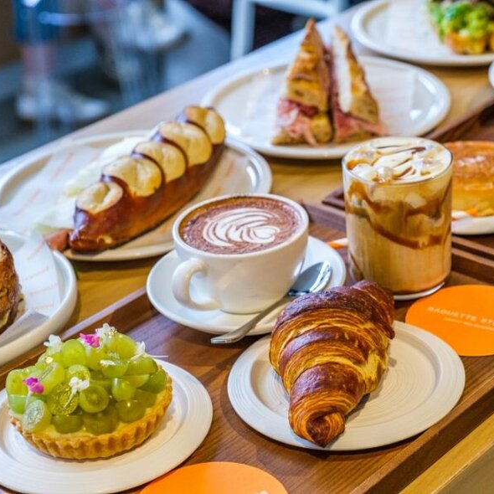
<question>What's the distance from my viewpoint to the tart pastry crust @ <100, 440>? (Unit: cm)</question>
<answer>approximately 98.5 cm</answer>
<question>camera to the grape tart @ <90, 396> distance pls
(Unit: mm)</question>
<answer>approximately 979 mm</answer>
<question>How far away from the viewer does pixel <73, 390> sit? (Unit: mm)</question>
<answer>approximately 979 mm</answer>
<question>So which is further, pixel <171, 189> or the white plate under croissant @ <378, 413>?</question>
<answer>pixel <171, 189></answer>
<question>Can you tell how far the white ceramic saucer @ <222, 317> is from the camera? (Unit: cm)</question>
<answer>approximately 113.4 cm</answer>
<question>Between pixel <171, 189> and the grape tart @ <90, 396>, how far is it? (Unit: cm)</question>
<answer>approximately 38.0 cm</answer>
